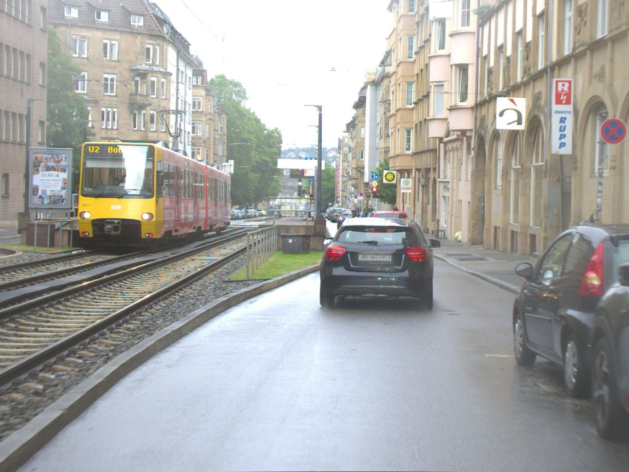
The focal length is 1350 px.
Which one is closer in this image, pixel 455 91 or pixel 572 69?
pixel 572 69

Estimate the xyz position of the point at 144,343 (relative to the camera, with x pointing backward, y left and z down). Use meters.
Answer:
(-15.26, 1.92, 1.20)

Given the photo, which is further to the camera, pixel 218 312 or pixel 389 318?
pixel 389 318

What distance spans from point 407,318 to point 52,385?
8.90 metres

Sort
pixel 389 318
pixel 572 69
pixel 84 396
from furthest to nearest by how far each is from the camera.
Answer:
pixel 572 69 → pixel 389 318 → pixel 84 396

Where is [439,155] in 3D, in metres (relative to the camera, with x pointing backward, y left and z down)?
(-78.41, -7.27, -4.63)

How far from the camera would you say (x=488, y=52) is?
2255 inches

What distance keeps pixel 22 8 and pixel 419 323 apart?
188 ft

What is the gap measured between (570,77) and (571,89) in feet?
11.4

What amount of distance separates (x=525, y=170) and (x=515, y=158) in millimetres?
592

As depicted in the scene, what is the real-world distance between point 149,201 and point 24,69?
32.0 metres

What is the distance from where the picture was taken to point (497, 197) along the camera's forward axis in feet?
183

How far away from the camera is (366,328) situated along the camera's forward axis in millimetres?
17568

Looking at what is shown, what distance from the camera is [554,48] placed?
4112cm

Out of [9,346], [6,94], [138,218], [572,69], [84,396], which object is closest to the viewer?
[84,396]

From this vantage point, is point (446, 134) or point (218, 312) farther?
point (446, 134)

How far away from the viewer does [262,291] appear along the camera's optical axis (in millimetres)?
23100

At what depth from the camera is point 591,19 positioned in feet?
111

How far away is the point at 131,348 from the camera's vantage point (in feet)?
48.4

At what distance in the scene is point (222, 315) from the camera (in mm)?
18451

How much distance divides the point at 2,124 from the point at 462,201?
77.2 ft

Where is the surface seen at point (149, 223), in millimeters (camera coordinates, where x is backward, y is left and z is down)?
(-43091, 5250, -388)

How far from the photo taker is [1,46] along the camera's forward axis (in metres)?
68.1
